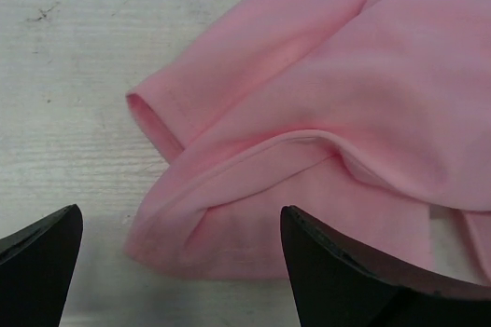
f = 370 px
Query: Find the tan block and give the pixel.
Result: The camera can't see the tan block from here.
